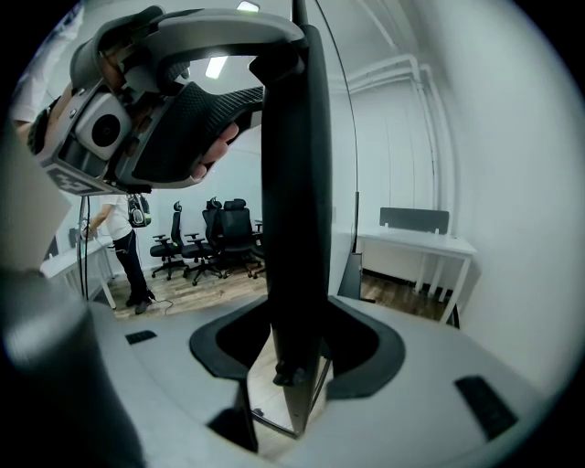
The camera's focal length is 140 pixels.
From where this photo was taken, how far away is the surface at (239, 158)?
2.85 m
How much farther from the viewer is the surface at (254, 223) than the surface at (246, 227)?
0.83 m
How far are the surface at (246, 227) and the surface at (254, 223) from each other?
0.84 m
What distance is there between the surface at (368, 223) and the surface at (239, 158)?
3.00 m
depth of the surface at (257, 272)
2.04 m
